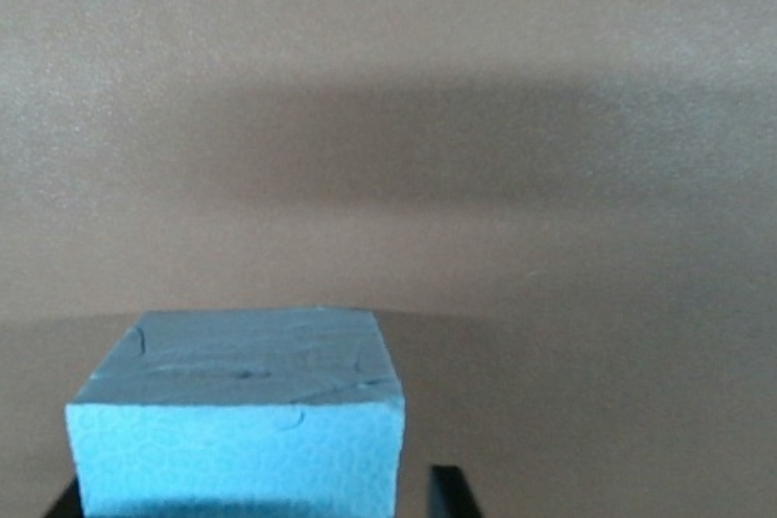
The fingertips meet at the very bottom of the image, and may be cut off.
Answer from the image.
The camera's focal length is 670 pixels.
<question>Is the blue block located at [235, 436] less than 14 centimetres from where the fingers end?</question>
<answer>yes</answer>
